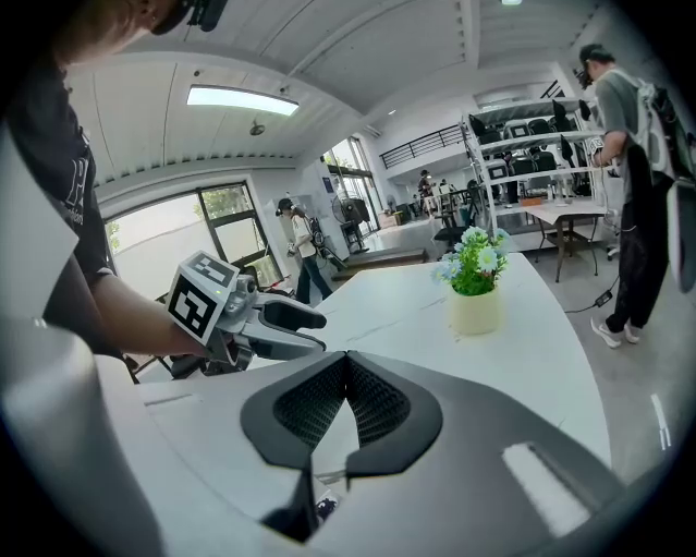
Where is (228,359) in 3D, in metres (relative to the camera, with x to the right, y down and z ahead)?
(-0.140, 0.096, 0.158)

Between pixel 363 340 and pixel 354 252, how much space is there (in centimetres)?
376.0

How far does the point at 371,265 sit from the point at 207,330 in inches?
118.56

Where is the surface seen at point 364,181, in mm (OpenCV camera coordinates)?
(566, -3377, 5156)

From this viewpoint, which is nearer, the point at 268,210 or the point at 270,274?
the point at 268,210

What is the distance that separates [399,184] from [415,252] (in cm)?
465.8

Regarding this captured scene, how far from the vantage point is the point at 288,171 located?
3163mm

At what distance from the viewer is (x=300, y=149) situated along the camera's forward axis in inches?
113.12

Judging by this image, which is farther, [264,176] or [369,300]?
[264,176]

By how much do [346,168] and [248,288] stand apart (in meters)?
5.74

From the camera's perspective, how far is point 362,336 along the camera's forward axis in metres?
0.38

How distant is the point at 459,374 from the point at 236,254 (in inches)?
132.65

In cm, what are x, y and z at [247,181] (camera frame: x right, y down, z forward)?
(-197.1, -187.7, 261.5)

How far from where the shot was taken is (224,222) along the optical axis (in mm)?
2431

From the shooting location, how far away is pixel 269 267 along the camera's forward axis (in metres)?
3.18

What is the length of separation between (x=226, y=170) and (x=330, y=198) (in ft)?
8.65

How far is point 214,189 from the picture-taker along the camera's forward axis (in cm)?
223.5

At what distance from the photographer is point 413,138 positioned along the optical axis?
16.592 feet

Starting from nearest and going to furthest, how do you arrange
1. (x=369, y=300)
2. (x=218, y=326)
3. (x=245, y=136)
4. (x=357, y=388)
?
(x=357, y=388)
(x=218, y=326)
(x=369, y=300)
(x=245, y=136)

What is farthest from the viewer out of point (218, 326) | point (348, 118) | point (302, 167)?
point (302, 167)

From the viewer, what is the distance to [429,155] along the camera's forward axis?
5.29 metres

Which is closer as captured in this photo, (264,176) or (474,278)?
(474,278)

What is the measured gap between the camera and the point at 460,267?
22.5 cm
